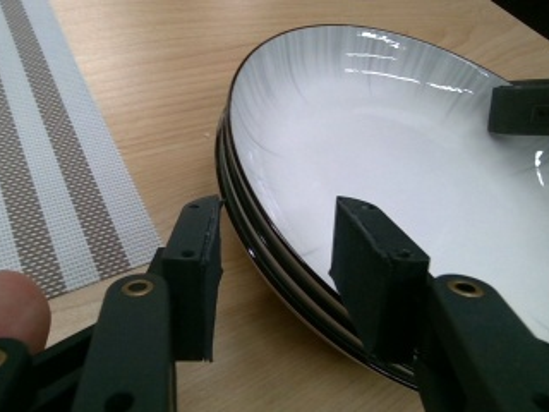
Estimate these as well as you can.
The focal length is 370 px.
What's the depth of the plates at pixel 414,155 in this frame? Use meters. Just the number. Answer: 0.20
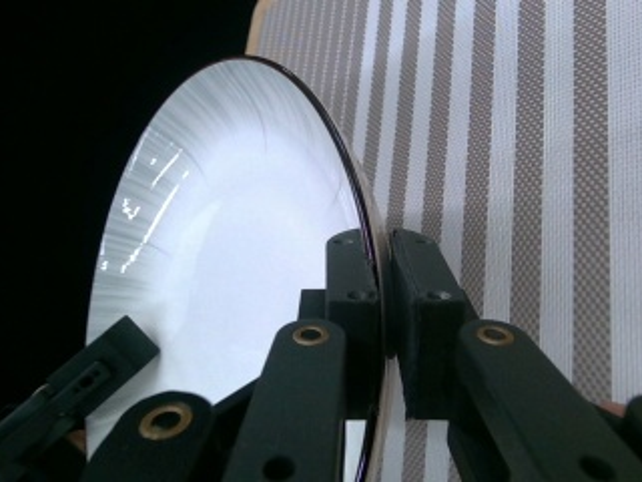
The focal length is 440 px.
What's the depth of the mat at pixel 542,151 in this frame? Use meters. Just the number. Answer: 0.16
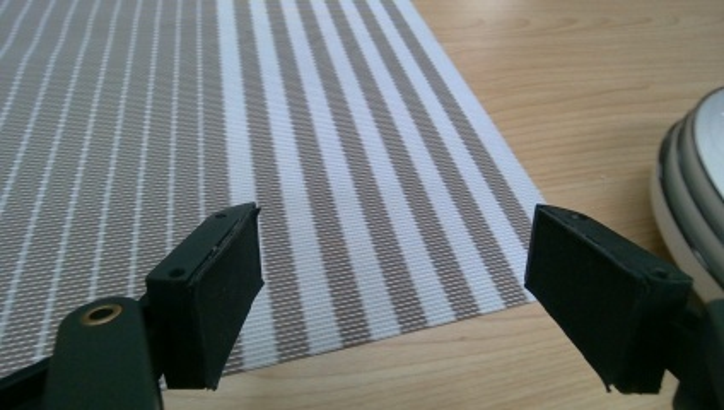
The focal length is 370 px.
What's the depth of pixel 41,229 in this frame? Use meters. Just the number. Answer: 0.14
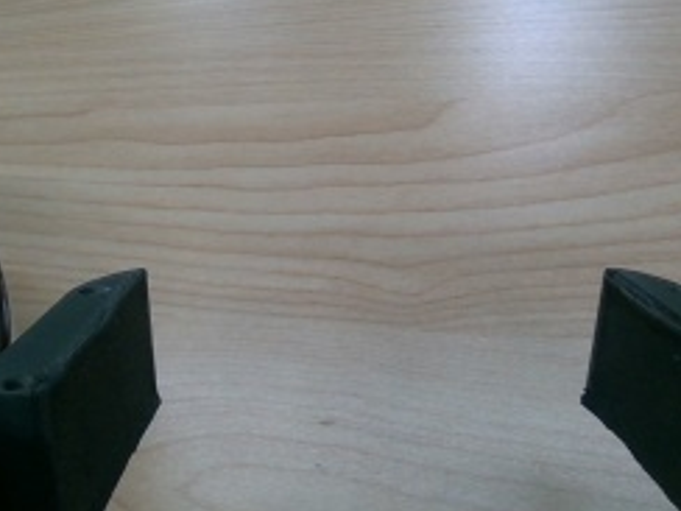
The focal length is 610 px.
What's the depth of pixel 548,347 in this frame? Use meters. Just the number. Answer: 0.14
